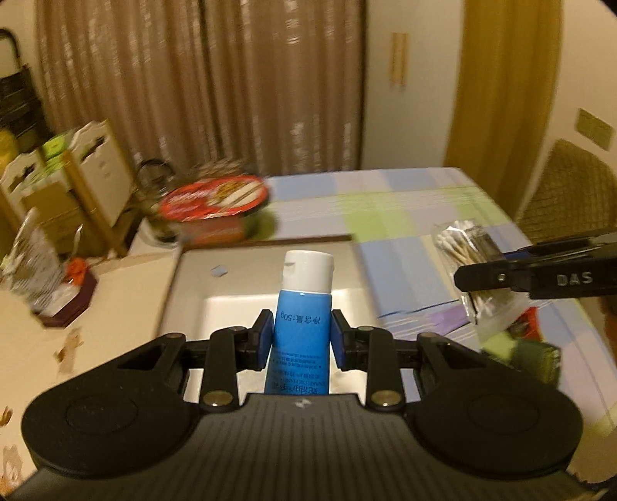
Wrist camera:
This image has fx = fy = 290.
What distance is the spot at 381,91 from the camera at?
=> about 1.171 meters
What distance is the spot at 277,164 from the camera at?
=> about 1.662 meters
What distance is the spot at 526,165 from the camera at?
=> about 0.859 meters
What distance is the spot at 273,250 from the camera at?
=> about 0.395 meters
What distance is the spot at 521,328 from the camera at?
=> about 0.336 meters
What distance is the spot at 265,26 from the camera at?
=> about 1.119 meters
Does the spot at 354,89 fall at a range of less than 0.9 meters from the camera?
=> no
